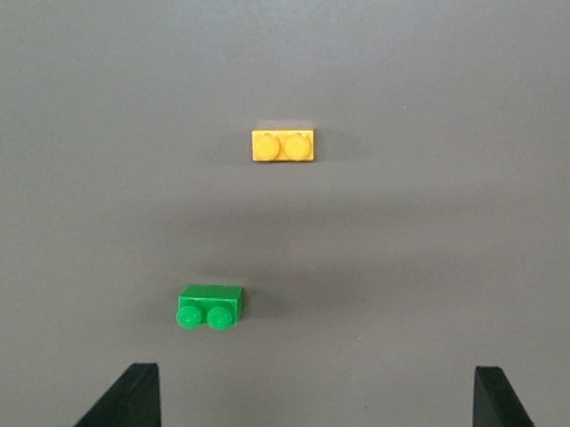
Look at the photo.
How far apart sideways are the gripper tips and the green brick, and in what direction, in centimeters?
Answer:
15.1 centimetres left
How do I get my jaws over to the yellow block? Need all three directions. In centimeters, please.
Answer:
7.3 centimetres left, 6.2 centimetres up and 38.0 centimetres forward
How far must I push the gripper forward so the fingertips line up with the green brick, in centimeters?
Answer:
39.8 centimetres
